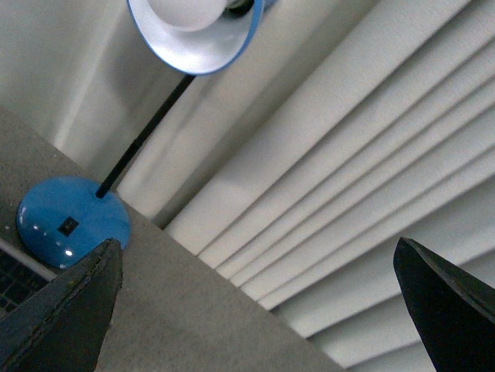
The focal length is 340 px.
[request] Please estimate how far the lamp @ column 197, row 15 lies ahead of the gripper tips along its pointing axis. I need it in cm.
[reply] 17.9cm forward.
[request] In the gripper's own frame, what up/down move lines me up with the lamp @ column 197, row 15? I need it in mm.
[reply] You'd move 49mm up.
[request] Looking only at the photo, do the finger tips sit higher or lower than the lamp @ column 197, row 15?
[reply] The finger tips are lower in the photo.
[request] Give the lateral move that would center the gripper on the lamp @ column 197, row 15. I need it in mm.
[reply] 28mm to the left, more or less.
